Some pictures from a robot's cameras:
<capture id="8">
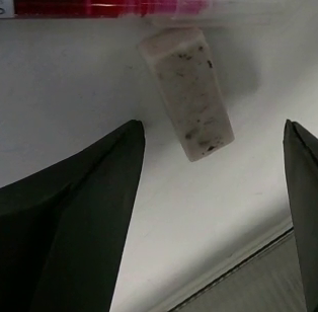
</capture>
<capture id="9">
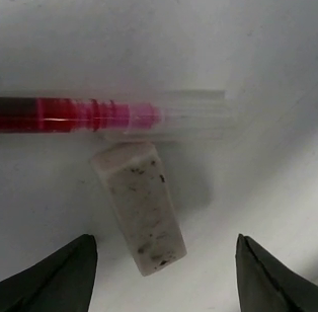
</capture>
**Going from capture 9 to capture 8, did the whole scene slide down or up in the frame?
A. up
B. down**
A

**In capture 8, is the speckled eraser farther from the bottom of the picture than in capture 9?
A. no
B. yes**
B

